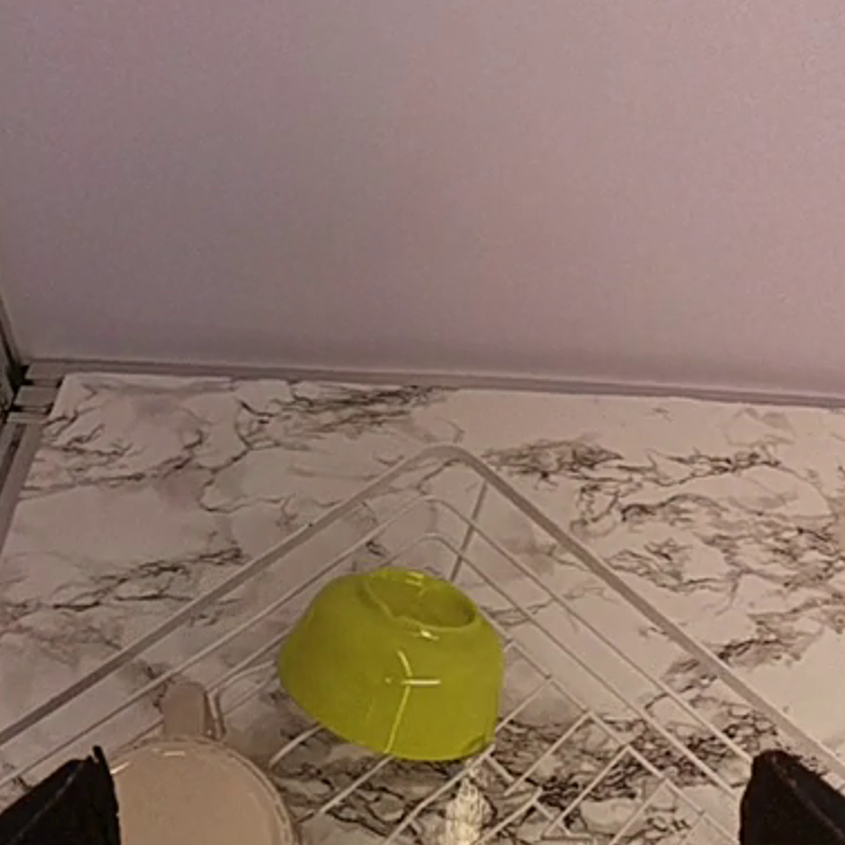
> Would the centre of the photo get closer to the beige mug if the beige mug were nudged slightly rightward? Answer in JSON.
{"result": "yes"}
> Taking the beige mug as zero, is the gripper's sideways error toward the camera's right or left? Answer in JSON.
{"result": "right"}
